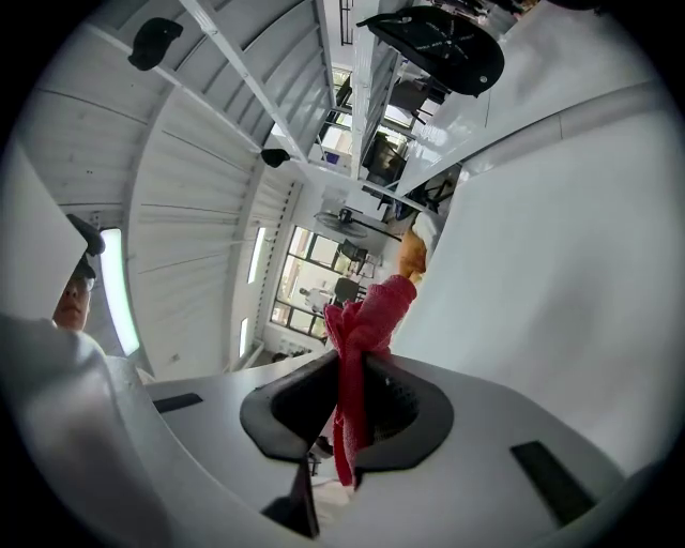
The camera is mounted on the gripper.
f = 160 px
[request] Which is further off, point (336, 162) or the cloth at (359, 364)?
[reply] Point (336, 162)
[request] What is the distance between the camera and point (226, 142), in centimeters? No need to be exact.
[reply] Approx. 146cm
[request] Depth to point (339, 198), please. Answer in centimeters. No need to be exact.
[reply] Approx. 393cm
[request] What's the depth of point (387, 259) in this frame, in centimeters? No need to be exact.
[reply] Approx. 324cm
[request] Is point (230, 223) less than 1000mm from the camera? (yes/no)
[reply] No
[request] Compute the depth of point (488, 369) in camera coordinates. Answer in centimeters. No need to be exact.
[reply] Approx. 14cm
